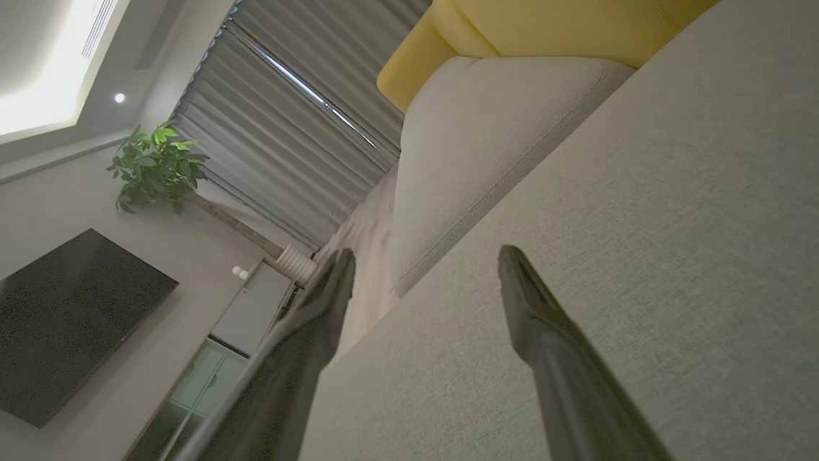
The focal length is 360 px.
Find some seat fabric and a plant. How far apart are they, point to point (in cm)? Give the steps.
Seat fabric: at (680, 231), depth ≈ 20.5 cm
Plant: at (154, 167), depth ≈ 287.2 cm
Offset across the image ≈ 240.2 cm
Depth offset = 287.2 - 20.5 = 266.7 cm
Straight-line distance = √(offset across the image² + depth offset²) = √(240.2² + 266.7²) = 358.9 cm
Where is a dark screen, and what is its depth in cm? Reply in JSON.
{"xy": [52, 323], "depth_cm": 190.9}
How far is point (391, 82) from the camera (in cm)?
266.2
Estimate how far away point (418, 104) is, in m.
2.052
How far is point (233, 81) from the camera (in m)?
3.419
